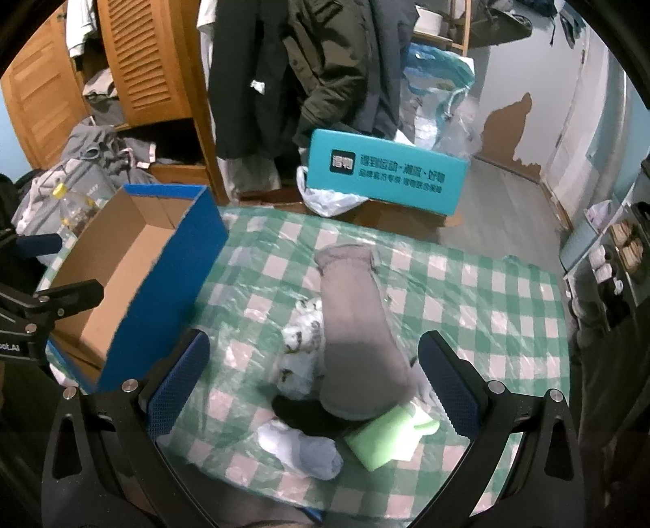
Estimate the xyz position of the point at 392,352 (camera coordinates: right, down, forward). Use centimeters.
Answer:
(8.7, 10.1, 26.0)

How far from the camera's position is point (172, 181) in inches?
34.96

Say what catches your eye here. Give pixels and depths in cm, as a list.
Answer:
- long grey sock (358,333): 24.9 cm
- checked worktop (488,309): 31.3 cm

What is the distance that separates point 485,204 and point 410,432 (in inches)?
46.40

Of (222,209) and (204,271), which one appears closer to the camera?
(204,271)

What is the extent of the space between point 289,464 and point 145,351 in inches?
7.91

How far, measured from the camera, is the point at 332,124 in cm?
47.3

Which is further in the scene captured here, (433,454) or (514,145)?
(514,145)

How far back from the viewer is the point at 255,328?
30.7 cm

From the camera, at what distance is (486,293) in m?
0.324

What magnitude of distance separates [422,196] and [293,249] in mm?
313

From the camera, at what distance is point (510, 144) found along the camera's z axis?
1091mm

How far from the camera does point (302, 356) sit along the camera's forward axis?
254 millimetres

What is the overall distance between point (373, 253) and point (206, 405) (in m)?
0.311

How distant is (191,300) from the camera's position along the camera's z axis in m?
0.324

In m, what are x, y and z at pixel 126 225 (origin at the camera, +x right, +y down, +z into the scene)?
(-0.365, -0.072, 0.381)

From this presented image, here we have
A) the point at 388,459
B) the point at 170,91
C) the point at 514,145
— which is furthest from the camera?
the point at 514,145

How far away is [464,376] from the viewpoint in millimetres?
68
